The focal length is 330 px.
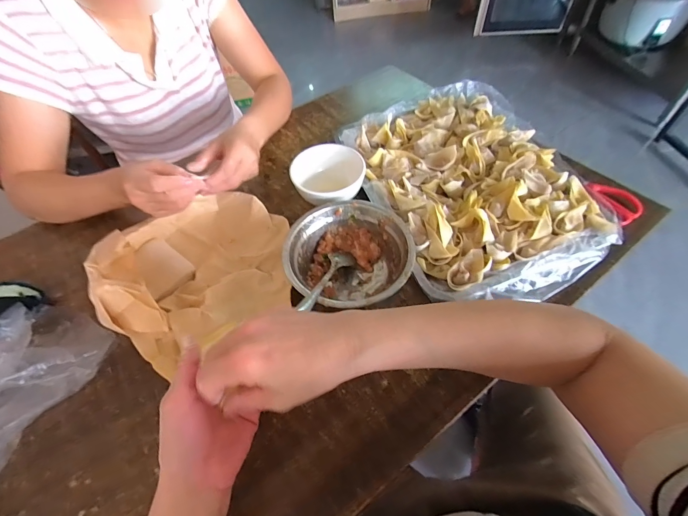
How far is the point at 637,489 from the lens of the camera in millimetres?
209

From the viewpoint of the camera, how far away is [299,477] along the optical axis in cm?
32.3

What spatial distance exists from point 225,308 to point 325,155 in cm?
26.5

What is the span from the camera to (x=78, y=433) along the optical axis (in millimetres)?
387

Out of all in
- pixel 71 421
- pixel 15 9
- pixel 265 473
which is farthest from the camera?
pixel 15 9

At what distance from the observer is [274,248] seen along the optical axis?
45.2 centimetres

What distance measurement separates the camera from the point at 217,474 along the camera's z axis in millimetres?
259

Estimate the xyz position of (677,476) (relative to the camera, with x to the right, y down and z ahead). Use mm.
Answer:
(193, 127, 191)

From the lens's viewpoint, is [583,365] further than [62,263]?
No

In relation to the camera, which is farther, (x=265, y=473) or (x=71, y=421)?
(x=71, y=421)

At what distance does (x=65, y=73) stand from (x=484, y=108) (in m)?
0.676

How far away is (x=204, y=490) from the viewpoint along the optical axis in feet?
0.825

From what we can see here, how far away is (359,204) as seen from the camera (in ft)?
1.443

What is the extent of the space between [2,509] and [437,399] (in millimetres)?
450

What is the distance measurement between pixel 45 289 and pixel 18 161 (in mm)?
217

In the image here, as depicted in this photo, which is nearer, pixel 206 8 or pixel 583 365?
pixel 583 365

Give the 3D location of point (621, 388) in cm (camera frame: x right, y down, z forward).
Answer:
(19.5, 9.2, 23.3)

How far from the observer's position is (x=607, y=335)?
25.6 centimetres

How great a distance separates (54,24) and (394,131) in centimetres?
54.1

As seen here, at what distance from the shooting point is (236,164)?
17.86 inches

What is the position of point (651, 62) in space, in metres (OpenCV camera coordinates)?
(1.777, -1.131, 1.913)

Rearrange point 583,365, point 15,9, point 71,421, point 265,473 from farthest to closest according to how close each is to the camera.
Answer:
1. point 15,9
2. point 71,421
3. point 265,473
4. point 583,365

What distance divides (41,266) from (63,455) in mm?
263
